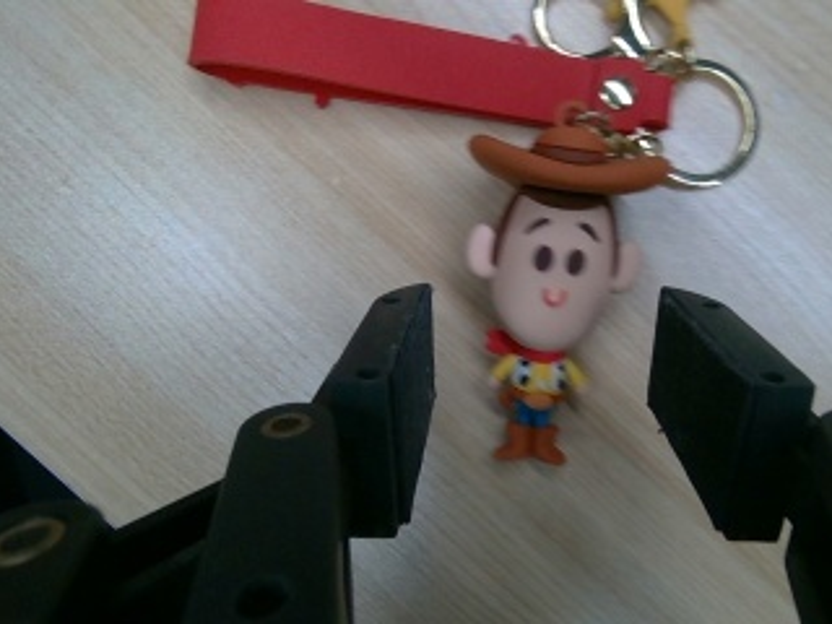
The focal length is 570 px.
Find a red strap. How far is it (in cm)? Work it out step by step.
Position in the image: (326, 50)
Opposite edges: (193, 32), (667, 117)
Apparent size = sqrt((667 - 193)^2 + (117 - 32)^2) = 482 px
Physical size: about 10.6 cm
Distance = focal length * physical size / apparent size = 570 * 10.6 / 482 = 12.5 cm
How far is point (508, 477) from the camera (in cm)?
13.3
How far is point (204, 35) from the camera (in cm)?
12.1
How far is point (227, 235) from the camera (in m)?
0.133
